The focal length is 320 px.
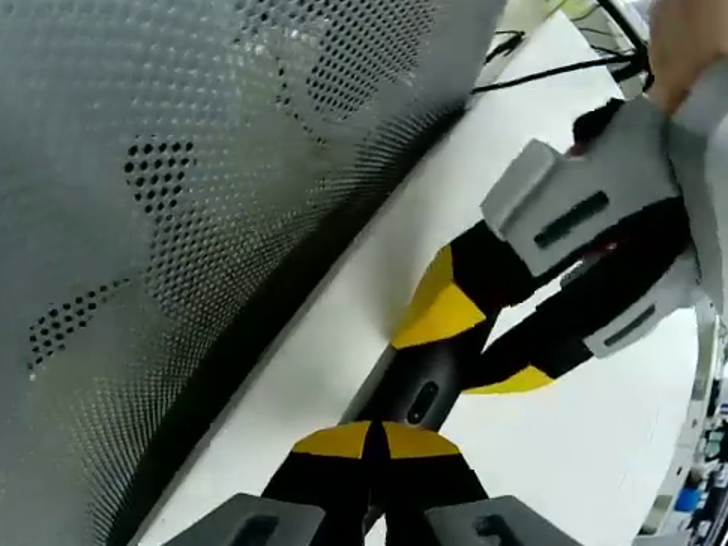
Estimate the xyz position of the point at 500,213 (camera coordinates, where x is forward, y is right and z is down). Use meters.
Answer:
(0.084, 0.039, -0.017)

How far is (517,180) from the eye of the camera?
0.08 metres

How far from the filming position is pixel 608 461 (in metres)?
0.24

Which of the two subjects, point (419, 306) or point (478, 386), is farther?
point (478, 386)

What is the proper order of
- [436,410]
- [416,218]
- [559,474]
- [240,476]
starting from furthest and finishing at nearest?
[559,474], [416,218], [436,410], [240,476]

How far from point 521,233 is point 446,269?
0.097 ft

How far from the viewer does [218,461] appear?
105 millimetres

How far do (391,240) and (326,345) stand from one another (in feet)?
0.18

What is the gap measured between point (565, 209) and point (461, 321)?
0.176 ft

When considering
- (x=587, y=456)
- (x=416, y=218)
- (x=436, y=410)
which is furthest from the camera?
(x=587, y=456)

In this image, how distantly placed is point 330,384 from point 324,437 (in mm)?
39

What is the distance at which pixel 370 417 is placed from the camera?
0.12m

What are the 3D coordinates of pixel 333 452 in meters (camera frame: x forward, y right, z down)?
(0.082, -0.009, 0.052)

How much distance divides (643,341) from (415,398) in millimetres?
373

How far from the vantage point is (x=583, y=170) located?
6.7 cm

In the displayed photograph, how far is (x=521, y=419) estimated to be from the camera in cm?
17.4

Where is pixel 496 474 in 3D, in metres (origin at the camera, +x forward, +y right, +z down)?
(0.163, 0.085, 0.133)

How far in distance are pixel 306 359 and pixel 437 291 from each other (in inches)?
2.39

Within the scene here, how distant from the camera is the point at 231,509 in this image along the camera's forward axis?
0.05m

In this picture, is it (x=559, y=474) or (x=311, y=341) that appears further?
(x=559, y=474)

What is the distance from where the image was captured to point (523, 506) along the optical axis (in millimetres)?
47

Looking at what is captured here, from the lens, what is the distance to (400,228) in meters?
0.15

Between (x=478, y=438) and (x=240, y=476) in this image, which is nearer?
(x=240, y=476)
